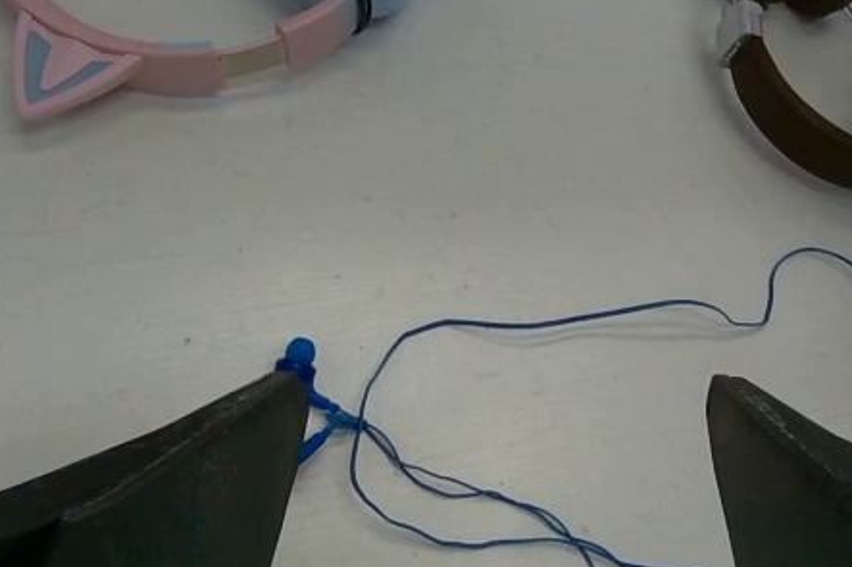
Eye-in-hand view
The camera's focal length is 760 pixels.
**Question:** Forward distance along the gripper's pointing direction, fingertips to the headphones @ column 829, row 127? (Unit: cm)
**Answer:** 26.4

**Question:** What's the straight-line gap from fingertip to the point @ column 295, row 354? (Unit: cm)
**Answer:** 17.9

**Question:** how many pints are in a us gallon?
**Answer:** 8 pints

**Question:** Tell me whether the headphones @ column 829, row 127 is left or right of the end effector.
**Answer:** right

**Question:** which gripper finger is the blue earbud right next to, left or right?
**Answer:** the left one

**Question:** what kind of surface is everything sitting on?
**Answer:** a plain whitish flat surface

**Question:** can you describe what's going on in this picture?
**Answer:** a pair of blue wired earphones lies with its thin cord looping around, between two dark gripper fingers. behind it, a pink and blue headband with a cat ear is partly in view on the left, and a brown band with a silvery fitting is on the right.

